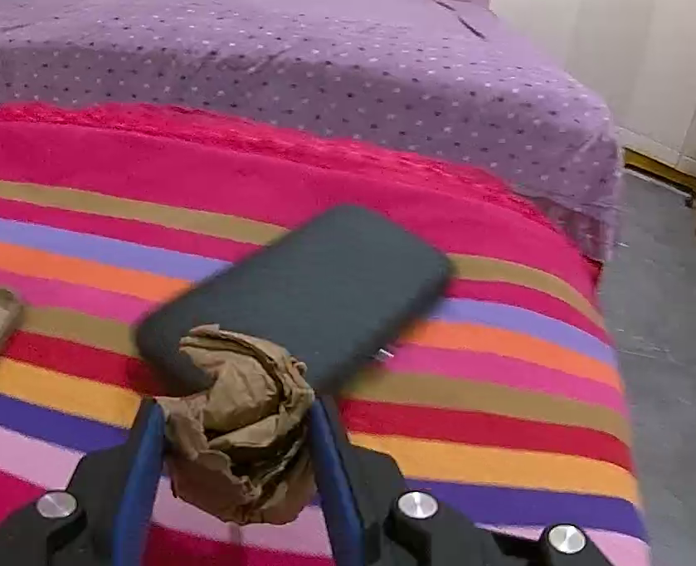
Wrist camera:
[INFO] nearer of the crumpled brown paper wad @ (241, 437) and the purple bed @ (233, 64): the crumpled brown paper wad
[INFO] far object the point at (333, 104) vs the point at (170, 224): the point at (333, 104)
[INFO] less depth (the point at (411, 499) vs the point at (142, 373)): the point at (411, 499)
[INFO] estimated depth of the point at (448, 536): 6.8 cm
